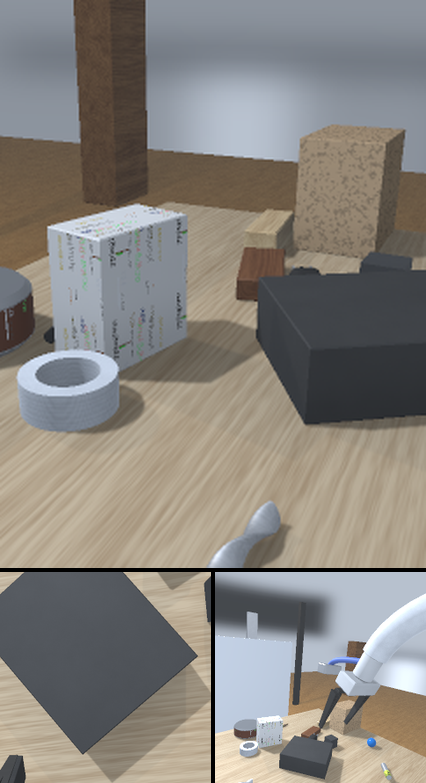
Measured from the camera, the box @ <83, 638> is 21cm away.
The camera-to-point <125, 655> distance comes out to 21cm.
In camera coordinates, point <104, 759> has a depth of 25cm.
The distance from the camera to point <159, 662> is 20cm.
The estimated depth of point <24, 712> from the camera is 25cm.
